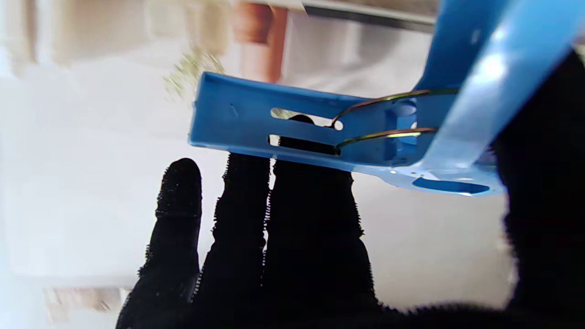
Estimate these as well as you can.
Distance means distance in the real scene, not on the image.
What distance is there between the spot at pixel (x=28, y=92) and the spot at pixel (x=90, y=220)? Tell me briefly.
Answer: I get 29.0 centimeters.
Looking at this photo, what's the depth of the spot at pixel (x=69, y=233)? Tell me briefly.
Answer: Looks like 55.1 centimeters.
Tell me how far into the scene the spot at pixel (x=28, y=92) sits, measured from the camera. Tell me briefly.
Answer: About 49.2 centimeters.
